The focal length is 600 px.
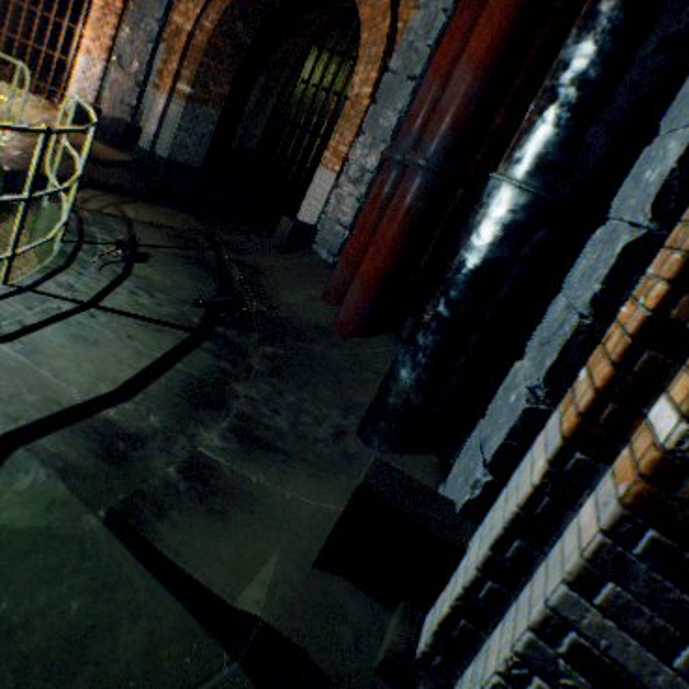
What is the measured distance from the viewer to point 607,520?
175 centimetres

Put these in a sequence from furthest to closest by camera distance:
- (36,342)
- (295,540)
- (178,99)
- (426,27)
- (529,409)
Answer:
(178,99) > (426,27) > (36,342) > (295,540) > (529,409)

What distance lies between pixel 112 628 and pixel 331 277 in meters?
4.89

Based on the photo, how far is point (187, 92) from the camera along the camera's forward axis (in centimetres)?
997

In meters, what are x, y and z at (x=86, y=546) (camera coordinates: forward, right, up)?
(2.52, -1.14, -0.88)

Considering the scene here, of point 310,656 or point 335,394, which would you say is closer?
point 310,656

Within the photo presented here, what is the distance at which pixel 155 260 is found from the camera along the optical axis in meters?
6.25

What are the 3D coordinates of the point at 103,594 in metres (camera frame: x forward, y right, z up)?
(2.38, -0.99, -1.02)

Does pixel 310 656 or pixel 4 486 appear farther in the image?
pixel 4 486

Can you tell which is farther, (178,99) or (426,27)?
(178,99)

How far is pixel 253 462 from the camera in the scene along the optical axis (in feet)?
11.3

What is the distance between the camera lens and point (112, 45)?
10.0 meters

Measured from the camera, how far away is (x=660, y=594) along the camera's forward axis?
169 cm

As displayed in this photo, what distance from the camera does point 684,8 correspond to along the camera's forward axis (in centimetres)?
307

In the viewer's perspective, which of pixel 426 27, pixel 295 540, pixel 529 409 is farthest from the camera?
pixel 426 27

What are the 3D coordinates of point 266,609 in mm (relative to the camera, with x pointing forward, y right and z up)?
(2356, -322, -1028)

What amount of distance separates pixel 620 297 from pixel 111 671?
235 cm

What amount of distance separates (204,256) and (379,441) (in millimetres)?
4177

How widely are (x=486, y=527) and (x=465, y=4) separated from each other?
17.2 feet

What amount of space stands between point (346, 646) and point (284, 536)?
0.68 m

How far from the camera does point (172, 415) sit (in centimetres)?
371

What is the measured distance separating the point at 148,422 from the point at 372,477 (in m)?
1.55

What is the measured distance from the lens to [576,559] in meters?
1.79
